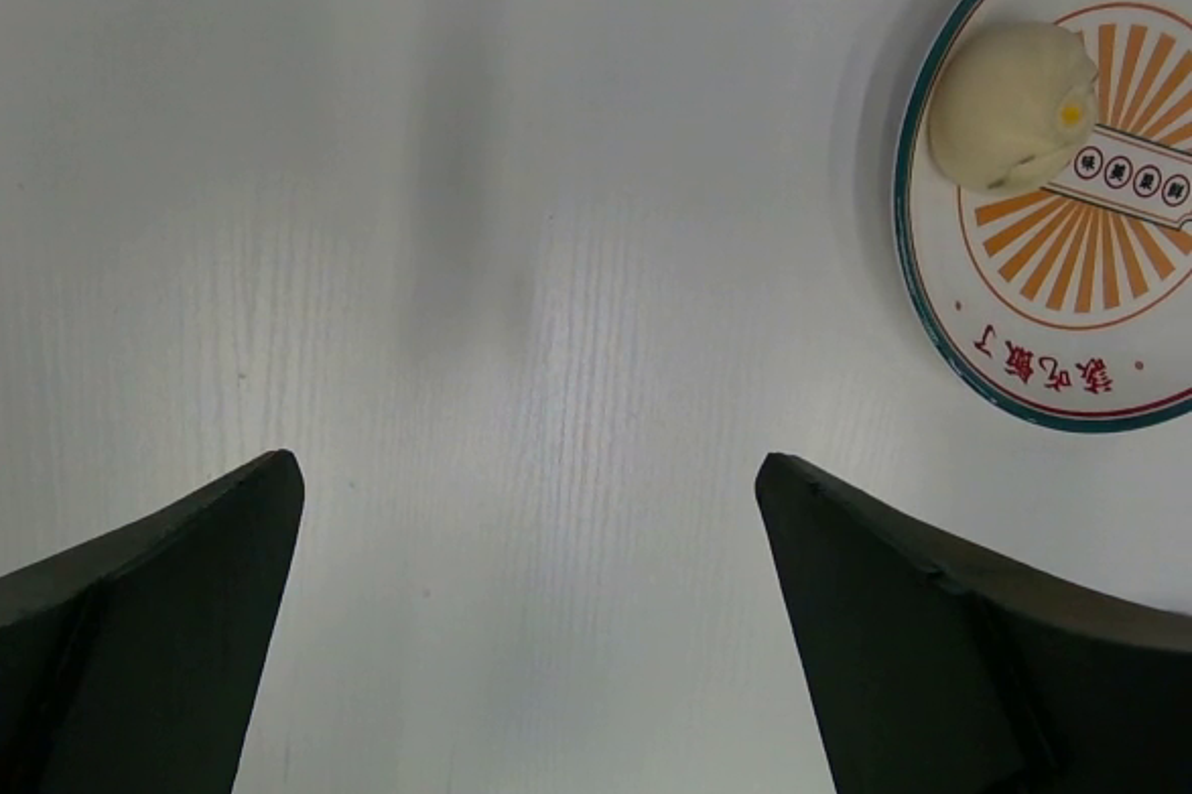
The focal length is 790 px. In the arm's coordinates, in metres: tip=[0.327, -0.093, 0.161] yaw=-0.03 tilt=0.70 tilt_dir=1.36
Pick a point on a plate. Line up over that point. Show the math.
Plate: pixel (1050, 291)
Where the gripper would land: (480, 353)
Error right in the picture: about 0.229 m
Error up in the picture: about 0.025 m
Picture right, in the arm's axes = (cos(yaw), sin(yaw)) = (cos(-0.03), sin(-0.03)) = (1.000, -0.030)
Picture up, in the arm's axes = (-sin(yaw), cos(yaw)) = (0.030, 1.000)
Move = error right * picture right + error up * picture up = 0.229 * (1.000, -0.030) + 0.025 * (0.030, 1.000) = (0.230, 0.018) m
Goal = tip + move = (0.327, -0.093) + (0.230, 0.018) = (0.557, -0.075) m
Length of the move = sqrt(0.230^2 + 0.018^2) = 0.231 m
Already lined up (within 0.02 m)? 0.231 >= 0.02, so no
